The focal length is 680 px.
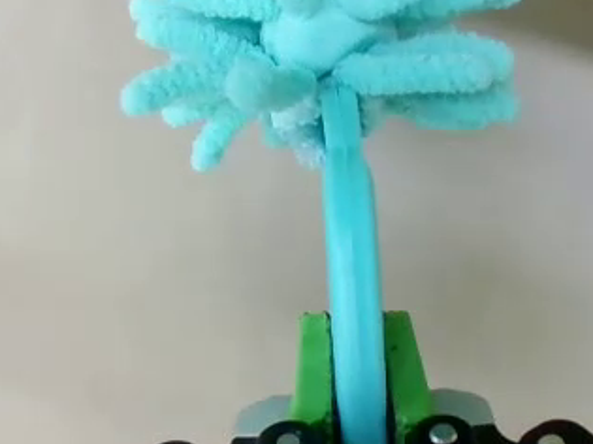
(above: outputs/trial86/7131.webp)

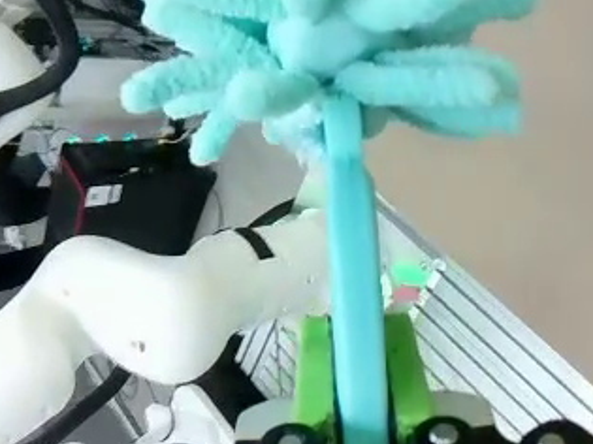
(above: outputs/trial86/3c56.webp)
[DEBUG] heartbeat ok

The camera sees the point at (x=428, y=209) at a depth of 0.634 meters.
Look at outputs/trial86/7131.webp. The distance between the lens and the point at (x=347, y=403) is 0.126 meters.
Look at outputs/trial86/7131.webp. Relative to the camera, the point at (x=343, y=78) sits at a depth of 0.133 meters.
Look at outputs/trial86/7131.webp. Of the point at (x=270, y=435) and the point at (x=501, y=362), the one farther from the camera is the point at (x=501, y=362).
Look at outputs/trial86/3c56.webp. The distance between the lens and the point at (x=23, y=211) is 2.558 meters.
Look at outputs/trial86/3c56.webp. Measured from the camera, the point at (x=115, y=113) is 2.291 meters away.
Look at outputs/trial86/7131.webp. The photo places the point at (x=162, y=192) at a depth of 0.382 meters.
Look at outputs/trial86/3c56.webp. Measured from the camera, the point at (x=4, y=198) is 2.493 meters away.
